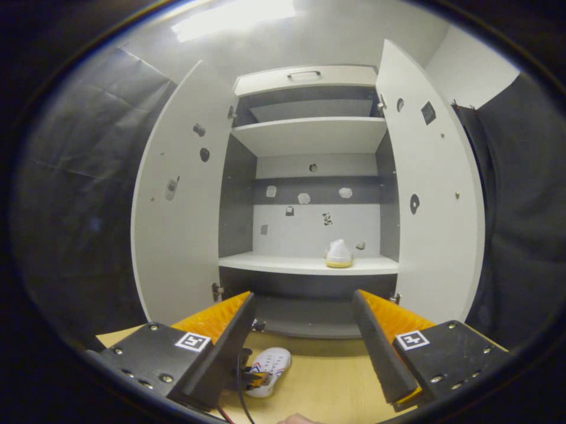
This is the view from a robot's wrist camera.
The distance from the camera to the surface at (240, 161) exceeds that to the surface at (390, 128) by 10.6 inches.
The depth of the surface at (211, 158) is 18.3 inches.
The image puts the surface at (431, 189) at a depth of 8.9 inches.
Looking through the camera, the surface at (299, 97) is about 22.7 inches away.
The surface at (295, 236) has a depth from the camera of 29.8 inches.
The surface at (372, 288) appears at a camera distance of 23.1 inches.
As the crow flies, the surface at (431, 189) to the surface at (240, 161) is 24.3 inches.
